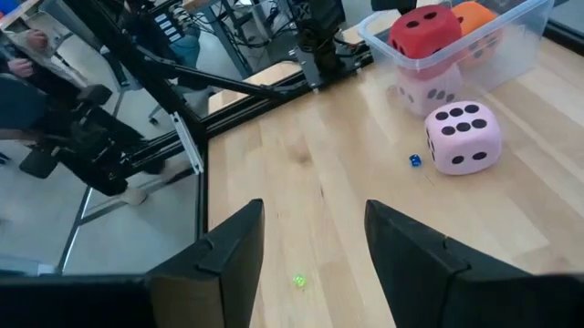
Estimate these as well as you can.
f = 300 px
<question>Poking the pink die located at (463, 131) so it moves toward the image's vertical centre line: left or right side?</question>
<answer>right</answer>
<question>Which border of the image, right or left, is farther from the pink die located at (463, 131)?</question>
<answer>left</answer>
